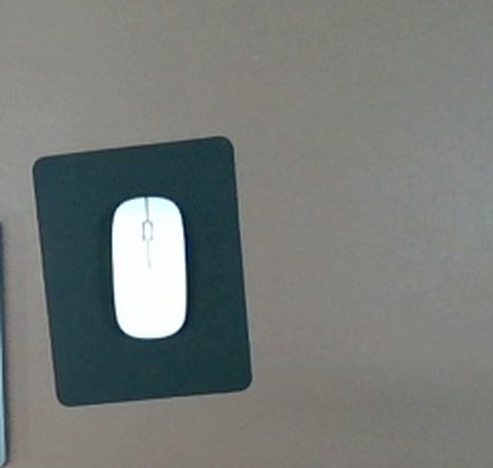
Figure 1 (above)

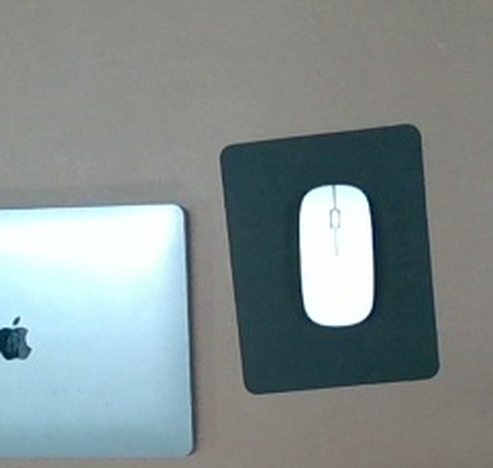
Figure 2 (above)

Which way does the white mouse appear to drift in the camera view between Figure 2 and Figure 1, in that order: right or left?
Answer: Left
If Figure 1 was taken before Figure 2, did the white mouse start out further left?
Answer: Yes
